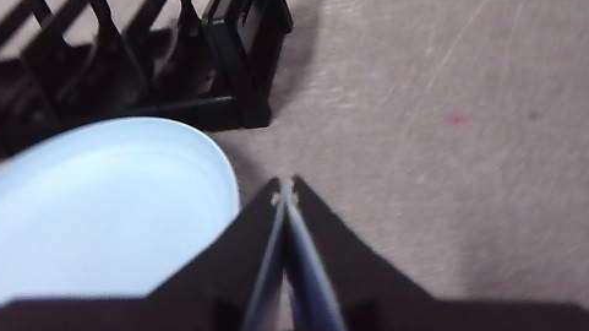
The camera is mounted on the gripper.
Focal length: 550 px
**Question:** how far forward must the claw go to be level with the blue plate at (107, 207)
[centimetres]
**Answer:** About 17.6 centimetres along the axis.

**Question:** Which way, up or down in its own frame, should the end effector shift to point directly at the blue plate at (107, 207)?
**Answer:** Move down.

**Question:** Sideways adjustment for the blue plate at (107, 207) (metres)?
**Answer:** Maybe 0.107 metres left.

